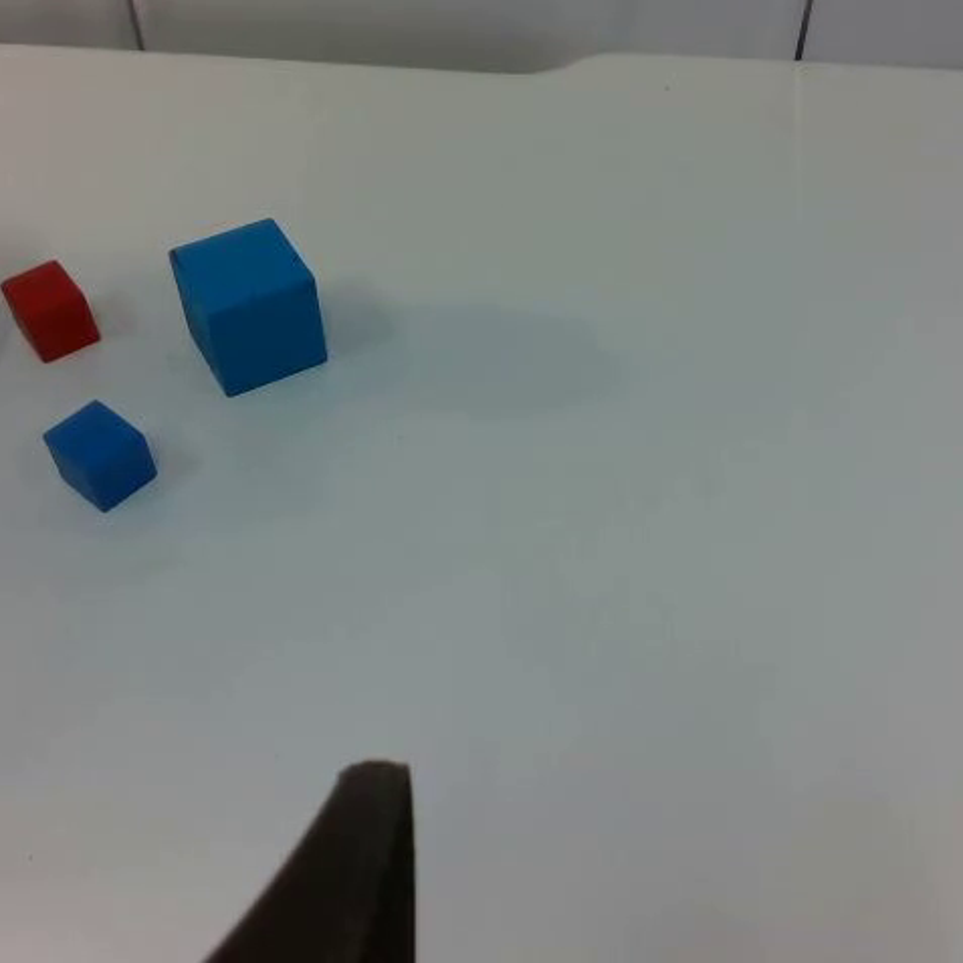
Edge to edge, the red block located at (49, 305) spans 31 mm.
